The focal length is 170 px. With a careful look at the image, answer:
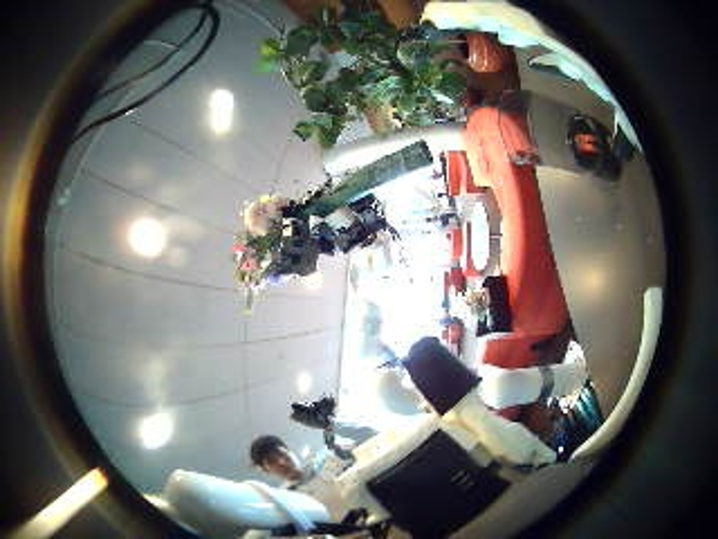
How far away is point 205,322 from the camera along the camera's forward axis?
1196mm

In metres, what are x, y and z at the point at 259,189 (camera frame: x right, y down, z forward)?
(-1.195, -0.952, 1.860)

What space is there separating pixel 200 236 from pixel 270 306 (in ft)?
3.835

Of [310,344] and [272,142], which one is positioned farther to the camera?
[310,344]

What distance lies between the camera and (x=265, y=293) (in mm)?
1947

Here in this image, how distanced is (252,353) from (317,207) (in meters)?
2.109

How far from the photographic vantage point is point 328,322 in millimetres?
3331

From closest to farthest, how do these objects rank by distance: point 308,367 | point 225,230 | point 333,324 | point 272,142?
point 225,230, point 272,142, point 308,367, point 333,324

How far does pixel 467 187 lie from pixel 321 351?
12.638ft

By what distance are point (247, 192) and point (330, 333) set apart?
2952mm

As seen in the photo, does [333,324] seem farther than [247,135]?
Yes

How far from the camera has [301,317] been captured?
101.60 inches

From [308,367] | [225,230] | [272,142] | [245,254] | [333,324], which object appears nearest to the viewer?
[245,254]

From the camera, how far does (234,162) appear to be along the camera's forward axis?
147.2 centimetres

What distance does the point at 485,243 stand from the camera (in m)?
1.601

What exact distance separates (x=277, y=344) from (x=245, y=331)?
56.3cm

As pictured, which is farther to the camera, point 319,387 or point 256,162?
point 319,387

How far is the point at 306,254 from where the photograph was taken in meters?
0.280

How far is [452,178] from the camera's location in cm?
269.8

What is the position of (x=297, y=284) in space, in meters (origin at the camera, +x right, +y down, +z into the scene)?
(-0.872, 0.291, 2.532)

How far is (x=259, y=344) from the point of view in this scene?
1.765 meters

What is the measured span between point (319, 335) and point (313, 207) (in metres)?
3.147

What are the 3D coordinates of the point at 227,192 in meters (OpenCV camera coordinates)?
(-1.341, -0.778, 1.449)
